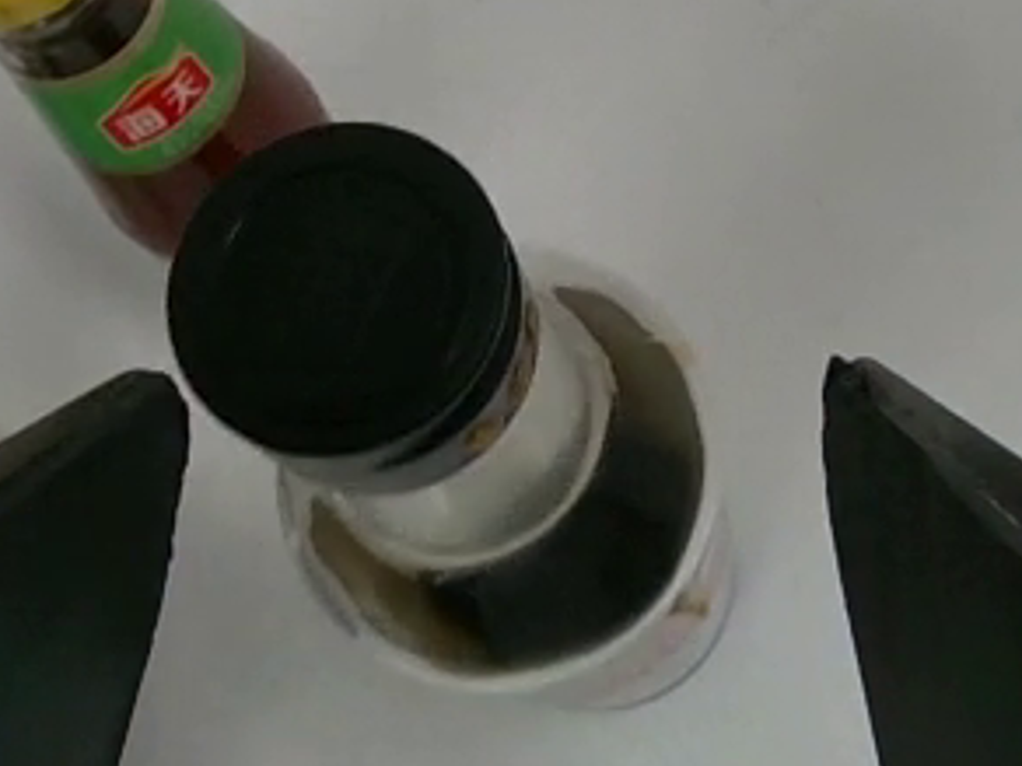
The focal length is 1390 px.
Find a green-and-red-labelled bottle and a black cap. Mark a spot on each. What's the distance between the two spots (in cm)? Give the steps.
Green-and-red-labelled bottle: at (159, 92), depth ~ 25.2 cm
Black cap: at (344, 278), depth ~ 12.2 cm
Offset across the image ~ 6.0 cm
Depth offset = 25.2 - 12.2 = 13.0 cm
Total distance = sqrt(offset across the image**2 + depth offset**2) = sqrt(6.0**2 + 13.0**2) = 14.3 cm
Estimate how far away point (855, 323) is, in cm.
36.5
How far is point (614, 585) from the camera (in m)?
0.19
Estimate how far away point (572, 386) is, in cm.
17.4
